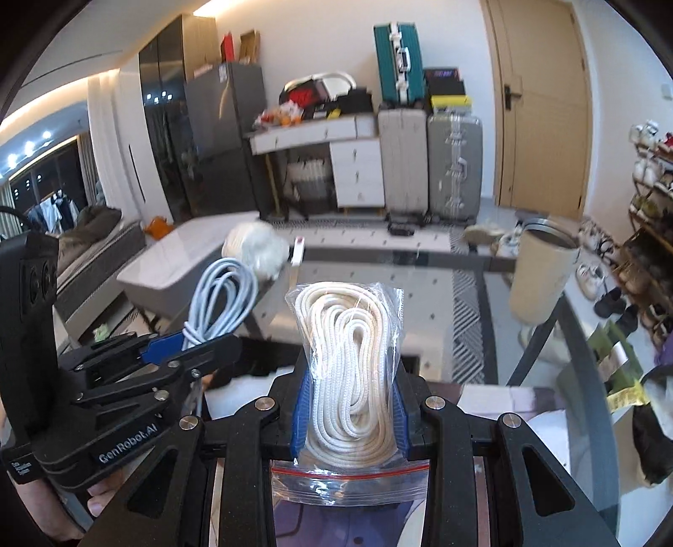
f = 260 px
From the camera's point of view, which is nearer: the point at 323,215 or the beige cylindrical cup at 538,273? -> beige cylindrical cup at 538,273
I'm trying to figure out if the point at 405,107 or the point at 331,84 is closer to the camera. Which? -> point at 405,107
So how far away from us is the point at 275,174 in this picture (meters)? Just the number. -> 1.90
Can you estimate how far the beige cylindrical cup at 538,273 is from the point at 275,174 (meters)? Just the number. -> 2.08
distance the point at 331,84 and the point at 405,107
(Unit: meters) Just the number. -> 0.73
Which is nearer to the camera, would you say: the point at 340,184 or the point at 446,241? -> point at 446,241
So how far is the point at 363,189 from the point at 446,241 (meters)? Just the number. -> 0.67
Does the point at 363,189 fall at a range of less than 2.2 metres from the camera? Yes or no? -> Yes
